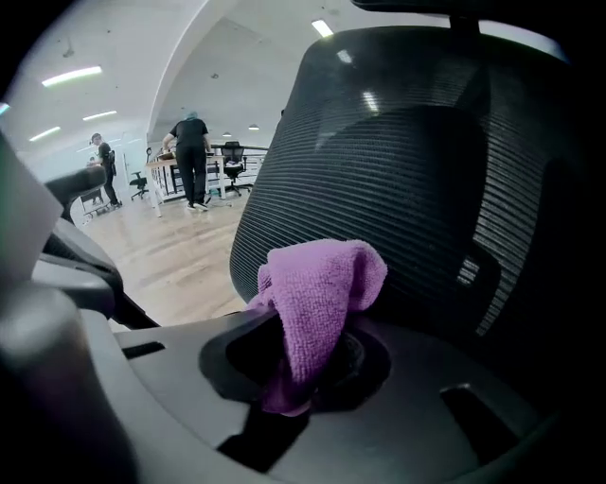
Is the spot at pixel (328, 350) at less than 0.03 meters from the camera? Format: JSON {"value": false}
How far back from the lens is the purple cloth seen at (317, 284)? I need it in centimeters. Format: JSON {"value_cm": 7.6}
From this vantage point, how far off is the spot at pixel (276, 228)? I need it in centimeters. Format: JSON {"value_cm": 13.1}
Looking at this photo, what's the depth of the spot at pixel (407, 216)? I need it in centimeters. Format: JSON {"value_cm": 7.2}
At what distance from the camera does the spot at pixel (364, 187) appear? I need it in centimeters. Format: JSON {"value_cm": 8.8}
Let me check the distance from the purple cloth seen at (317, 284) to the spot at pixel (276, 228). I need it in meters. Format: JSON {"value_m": 0.072}
